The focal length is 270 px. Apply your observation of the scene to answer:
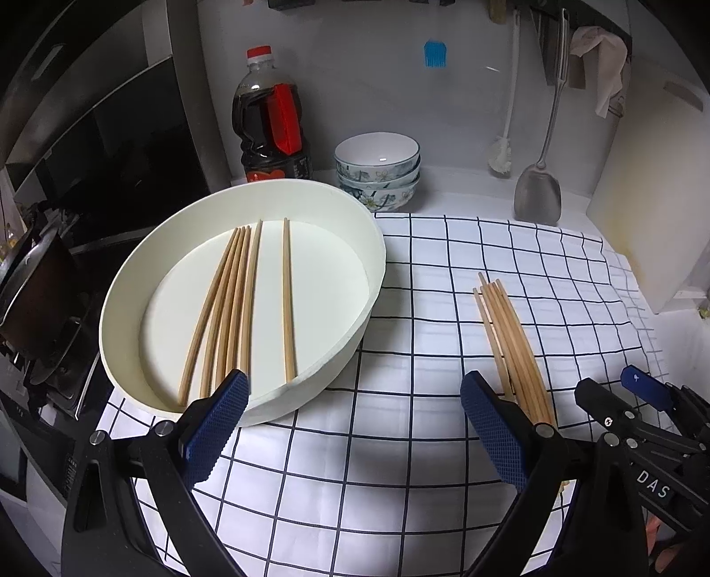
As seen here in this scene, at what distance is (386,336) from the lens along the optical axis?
0.25m

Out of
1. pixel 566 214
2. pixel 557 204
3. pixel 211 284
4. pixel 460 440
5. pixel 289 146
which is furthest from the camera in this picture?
pixel 566 214

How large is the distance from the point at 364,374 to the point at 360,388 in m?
0.01

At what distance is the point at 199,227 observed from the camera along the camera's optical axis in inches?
12.25

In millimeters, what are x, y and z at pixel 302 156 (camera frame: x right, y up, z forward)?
(-71, 188, 327)

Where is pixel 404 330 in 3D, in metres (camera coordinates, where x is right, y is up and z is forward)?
(0.047, -0.033, 0.257)

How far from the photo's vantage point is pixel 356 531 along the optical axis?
142mm

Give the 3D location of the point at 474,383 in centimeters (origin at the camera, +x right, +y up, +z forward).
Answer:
(4.8, -3.5, 10.0)

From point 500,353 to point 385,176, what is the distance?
239mm

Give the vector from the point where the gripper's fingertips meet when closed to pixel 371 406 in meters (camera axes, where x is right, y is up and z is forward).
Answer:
(0.014, -0.055, 0.079)

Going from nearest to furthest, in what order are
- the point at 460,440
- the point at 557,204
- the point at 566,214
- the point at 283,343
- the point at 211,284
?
the point at 460,440
the point at 283,343
the point at 211,284
the point at 557,204
the point at 566,214

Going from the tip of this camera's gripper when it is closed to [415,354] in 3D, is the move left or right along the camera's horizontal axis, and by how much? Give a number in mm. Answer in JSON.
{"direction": "right", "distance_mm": 55}

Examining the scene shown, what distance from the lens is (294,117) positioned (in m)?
0.28

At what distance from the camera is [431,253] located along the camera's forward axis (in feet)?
1.05

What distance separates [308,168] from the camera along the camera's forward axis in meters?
0.35

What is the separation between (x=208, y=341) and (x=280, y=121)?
0.27 meters

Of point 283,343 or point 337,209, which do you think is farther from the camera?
point 337,209

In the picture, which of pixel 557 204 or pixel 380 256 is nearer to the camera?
pixel 380 256

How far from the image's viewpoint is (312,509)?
0.503 ft

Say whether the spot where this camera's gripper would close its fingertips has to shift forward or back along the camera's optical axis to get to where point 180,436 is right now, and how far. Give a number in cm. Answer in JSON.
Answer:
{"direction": "back", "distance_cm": 6.7}

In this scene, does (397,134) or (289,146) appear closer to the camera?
(289,146)

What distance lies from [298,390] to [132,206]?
0.51 meters

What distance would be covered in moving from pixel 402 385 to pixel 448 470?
3.30 inches

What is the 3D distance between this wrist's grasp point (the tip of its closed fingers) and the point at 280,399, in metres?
0.05

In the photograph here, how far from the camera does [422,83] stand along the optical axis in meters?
0.30

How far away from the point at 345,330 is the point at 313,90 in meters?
0.35

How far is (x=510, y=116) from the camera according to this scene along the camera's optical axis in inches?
12.10
